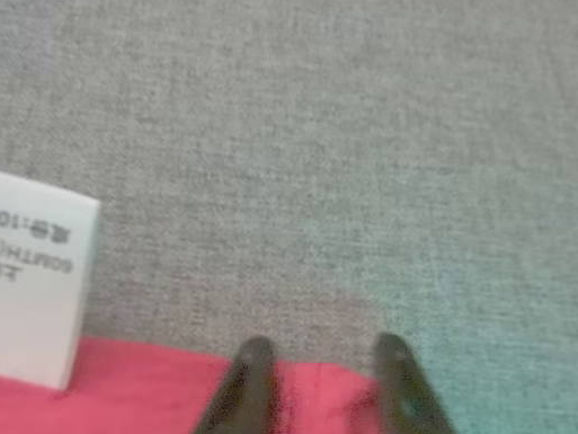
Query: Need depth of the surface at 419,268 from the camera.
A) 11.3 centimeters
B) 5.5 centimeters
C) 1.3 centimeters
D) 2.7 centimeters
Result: A
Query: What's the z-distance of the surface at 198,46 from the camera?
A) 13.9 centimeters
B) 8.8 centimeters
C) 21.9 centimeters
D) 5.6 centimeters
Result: A
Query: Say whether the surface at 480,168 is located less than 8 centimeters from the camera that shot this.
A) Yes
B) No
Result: B
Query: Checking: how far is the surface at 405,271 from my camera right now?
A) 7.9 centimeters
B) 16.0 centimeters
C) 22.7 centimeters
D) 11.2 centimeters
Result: D
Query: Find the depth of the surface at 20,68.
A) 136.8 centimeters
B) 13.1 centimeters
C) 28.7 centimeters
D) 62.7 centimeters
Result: B
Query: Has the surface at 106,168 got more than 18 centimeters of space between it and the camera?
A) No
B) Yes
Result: A
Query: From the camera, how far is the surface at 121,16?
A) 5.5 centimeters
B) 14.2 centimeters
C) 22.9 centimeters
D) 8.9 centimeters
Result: B
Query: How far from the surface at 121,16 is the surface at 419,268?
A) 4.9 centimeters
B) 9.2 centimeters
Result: B
